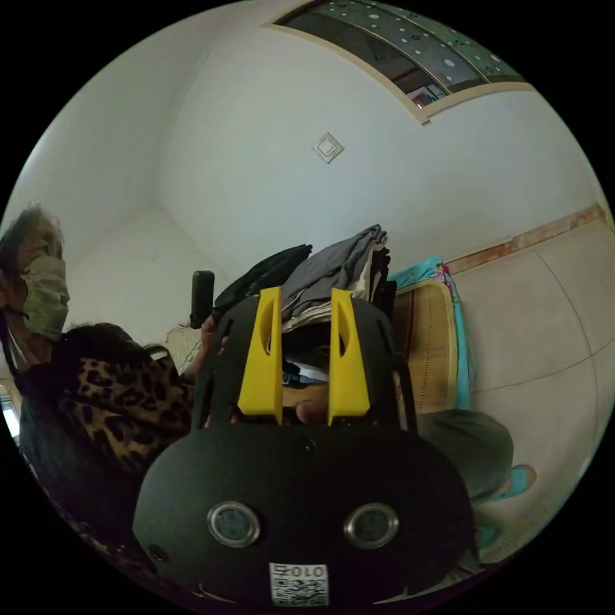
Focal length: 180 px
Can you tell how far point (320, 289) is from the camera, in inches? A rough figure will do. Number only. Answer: 15
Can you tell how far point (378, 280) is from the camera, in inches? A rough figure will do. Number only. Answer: 19
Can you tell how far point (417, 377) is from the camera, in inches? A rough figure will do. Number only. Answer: 15
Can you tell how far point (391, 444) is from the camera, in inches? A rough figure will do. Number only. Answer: 2
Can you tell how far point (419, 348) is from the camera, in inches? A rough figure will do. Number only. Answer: 17
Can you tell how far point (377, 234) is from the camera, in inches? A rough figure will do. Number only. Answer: 18
